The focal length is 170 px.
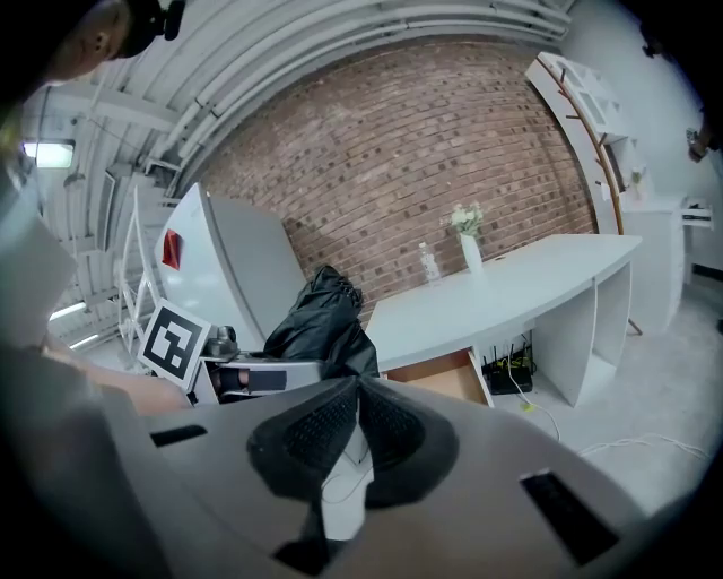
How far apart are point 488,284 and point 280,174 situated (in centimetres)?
128.8

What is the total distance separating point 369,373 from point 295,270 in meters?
0.85

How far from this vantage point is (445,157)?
29.33 inches

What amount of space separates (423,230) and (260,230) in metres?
0.83

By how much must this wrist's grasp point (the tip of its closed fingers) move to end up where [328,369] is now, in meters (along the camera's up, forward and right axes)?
(-0.024, 0.052, -0.023)

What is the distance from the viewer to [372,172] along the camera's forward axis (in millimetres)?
839

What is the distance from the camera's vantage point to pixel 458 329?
0.40m

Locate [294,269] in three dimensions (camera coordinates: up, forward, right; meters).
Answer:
(0.115, 0.902, -0.355)

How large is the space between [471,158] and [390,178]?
492 mm

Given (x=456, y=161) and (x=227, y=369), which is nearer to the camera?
(x=227, y=369)

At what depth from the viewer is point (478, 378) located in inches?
15.50

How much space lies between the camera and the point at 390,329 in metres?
0.58

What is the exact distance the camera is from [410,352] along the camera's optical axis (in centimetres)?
40.4

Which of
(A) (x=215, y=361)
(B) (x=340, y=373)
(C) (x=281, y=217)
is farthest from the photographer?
(C) (x=281, y=217)

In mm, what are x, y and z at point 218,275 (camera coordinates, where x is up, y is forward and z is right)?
(50, 461, -453)

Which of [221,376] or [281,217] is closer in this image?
[221,376]

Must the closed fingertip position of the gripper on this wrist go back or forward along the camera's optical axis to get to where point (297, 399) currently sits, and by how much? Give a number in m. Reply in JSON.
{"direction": "back", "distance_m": 0.035}

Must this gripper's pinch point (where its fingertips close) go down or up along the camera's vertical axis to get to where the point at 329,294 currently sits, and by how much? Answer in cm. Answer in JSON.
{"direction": "up", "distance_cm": 4.9}

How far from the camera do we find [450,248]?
0.86m

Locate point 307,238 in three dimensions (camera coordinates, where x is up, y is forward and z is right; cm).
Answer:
(32.1, 99.3, -31.1)

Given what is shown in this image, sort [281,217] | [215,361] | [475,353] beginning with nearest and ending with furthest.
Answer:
[215,361], [475,353], [281,217]

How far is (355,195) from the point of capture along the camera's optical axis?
886 mm

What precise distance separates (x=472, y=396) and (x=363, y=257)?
32.12 inches

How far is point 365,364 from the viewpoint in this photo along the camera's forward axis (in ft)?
0.55

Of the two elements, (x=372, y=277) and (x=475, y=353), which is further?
(x=372, y=277)

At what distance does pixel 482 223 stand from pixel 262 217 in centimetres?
117.7

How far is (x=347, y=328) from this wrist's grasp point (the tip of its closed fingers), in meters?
0.08
